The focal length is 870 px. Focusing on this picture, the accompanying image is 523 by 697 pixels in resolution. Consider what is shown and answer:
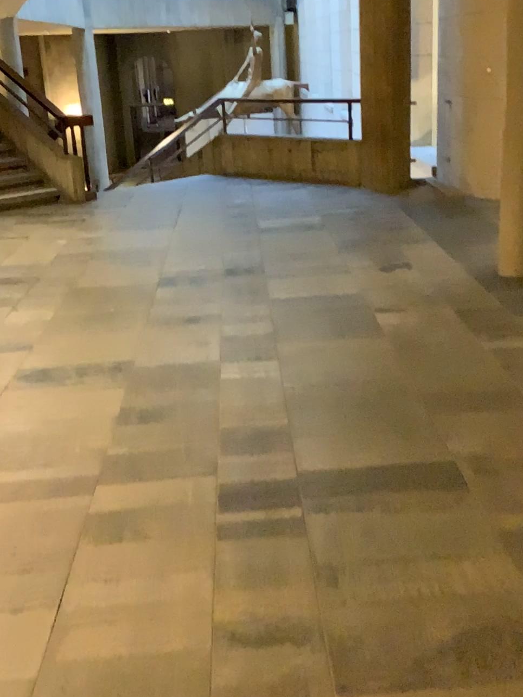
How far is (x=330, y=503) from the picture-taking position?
121 inches

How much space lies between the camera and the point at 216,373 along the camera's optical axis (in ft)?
14.3

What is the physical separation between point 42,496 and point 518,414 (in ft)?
6.47

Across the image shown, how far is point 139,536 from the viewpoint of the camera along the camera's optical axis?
295 centimetres

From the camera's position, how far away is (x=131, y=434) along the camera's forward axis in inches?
147

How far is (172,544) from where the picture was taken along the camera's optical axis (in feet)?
9.49

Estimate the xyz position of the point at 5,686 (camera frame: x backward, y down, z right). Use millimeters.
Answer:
(-2317, 869, -658)

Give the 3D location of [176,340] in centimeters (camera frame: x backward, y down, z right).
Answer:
(-485, -4, -47)

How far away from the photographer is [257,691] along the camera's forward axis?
2.23 m

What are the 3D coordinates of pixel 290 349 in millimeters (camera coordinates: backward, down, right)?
(-4619, 3, 154)

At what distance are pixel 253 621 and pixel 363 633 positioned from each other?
31 cm

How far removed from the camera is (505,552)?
273cm

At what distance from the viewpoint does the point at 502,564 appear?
267cm

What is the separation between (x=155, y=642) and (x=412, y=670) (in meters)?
0.70

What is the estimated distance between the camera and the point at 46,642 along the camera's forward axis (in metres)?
2.48
